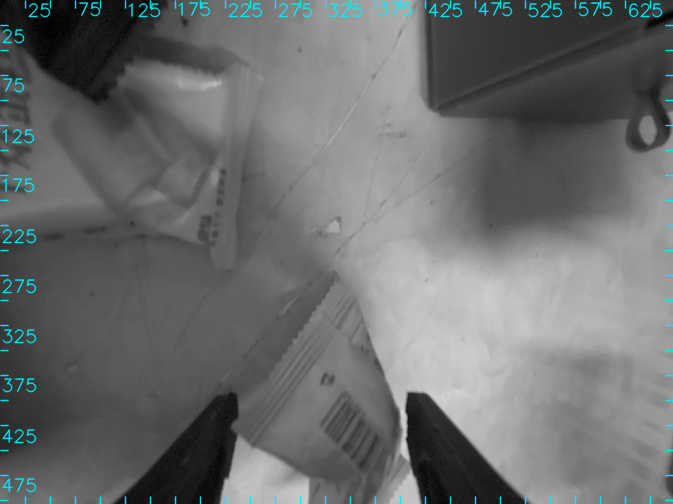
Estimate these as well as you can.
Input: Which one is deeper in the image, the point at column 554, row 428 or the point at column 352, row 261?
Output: The point at column 554, row 428.
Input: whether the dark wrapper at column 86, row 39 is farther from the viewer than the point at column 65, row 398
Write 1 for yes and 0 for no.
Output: 0
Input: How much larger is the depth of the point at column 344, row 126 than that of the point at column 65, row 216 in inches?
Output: 1.9 inches.
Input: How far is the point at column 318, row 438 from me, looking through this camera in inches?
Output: 3.1 inches.
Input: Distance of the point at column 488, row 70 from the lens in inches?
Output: 3.7 inches.
